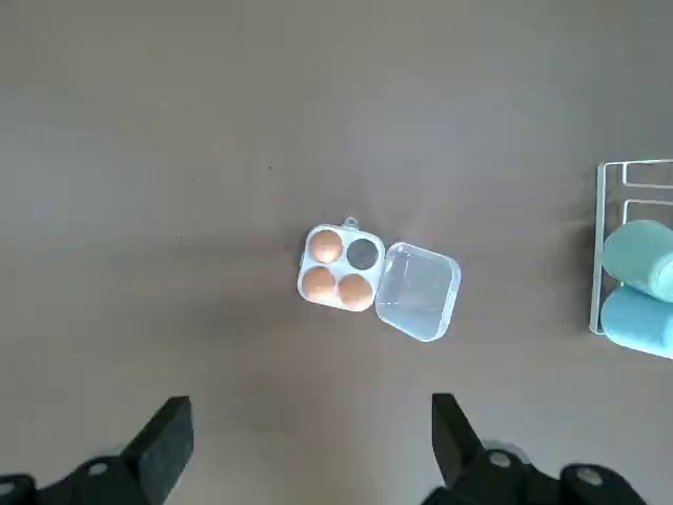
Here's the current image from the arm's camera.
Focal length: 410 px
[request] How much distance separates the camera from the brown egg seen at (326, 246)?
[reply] ~50.8 cm
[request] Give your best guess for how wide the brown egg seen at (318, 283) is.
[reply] ~4.0 cm
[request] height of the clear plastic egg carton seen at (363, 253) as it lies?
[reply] ~4.9 cm
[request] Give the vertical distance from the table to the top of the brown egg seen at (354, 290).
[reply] ~6.5 cm
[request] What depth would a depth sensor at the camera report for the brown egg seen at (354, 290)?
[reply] ~49.4 cm
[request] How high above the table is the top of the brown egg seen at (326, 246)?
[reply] ~4.9 cm
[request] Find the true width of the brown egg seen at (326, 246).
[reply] ~4.1 cm
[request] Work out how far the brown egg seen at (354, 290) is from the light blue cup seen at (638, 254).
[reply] ~30.5 cm
